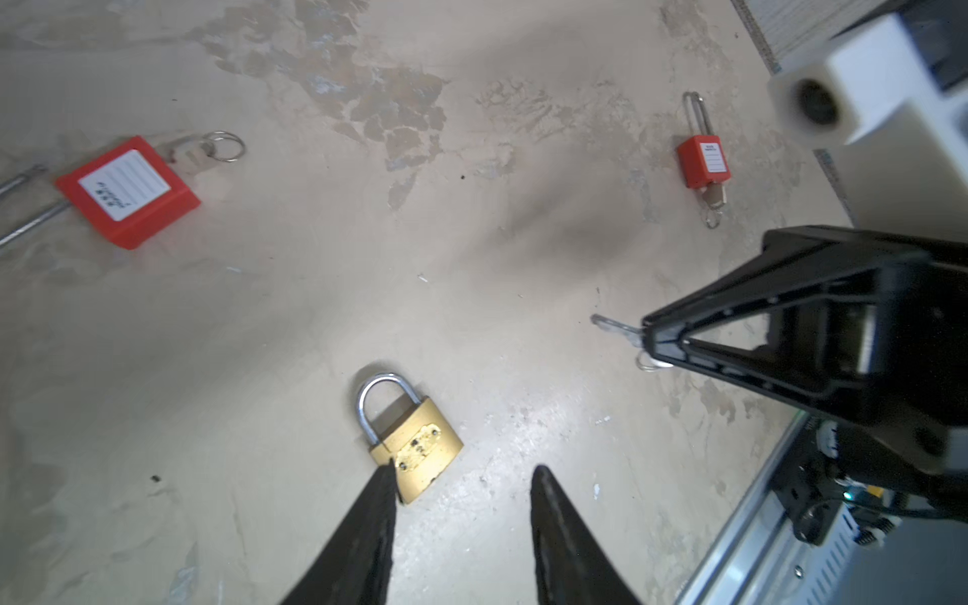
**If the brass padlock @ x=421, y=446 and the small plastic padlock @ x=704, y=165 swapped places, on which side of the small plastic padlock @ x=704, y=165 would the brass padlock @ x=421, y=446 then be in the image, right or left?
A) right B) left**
A

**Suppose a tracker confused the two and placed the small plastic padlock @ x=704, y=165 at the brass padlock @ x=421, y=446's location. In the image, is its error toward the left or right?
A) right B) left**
B

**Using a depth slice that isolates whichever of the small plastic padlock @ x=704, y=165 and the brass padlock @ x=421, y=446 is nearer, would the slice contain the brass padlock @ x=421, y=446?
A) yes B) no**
A

